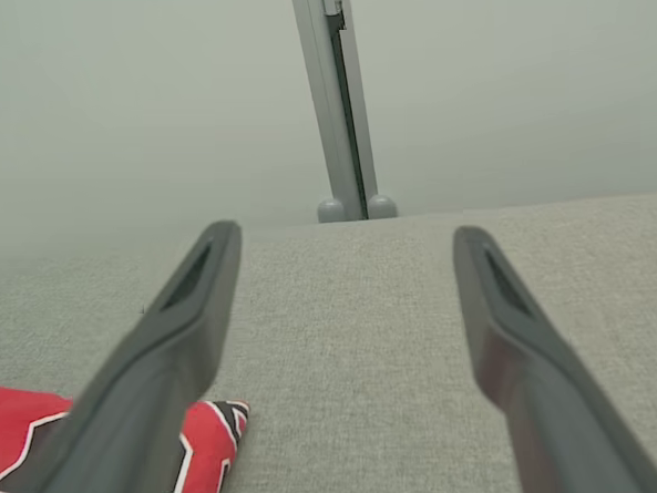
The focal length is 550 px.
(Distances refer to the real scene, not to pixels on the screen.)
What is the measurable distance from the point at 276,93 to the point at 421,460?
53.8 centimetres

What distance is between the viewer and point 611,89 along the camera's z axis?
606 millimetres

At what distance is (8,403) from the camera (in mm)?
275

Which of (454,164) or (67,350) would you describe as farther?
(454,164)

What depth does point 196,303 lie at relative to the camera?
0.085m

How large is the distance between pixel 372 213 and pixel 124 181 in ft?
1.186

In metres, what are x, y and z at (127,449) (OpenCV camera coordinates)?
(-0.024, 0.024, 0.066)

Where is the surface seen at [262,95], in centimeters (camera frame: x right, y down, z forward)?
(-8.5, -19.3, 68.2)

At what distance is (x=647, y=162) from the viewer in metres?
0.645

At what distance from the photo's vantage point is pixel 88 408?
0.069m

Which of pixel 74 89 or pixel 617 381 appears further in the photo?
pixel 74 89

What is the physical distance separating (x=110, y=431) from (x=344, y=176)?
677 millimetres

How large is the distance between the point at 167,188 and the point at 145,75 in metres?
0.163

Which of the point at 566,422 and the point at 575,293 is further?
the point at 575,293

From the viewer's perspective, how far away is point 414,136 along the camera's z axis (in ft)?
2.231

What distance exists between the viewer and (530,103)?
24.89 inches

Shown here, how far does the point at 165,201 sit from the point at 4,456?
58.9 cm

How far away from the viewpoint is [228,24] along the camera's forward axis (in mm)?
641

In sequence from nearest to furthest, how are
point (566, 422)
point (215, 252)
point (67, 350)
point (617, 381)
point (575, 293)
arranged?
point (566, 422) < point (215, 252) < point (617, 381) < point (575, 293) < point (67, 350)

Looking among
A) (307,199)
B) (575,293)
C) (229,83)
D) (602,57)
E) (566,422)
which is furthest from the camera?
(307,199)

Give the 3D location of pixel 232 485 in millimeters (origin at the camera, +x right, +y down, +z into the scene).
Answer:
(-42, 105, 246)

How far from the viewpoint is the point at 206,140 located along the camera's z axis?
2.396 feet

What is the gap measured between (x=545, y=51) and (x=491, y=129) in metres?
0.110
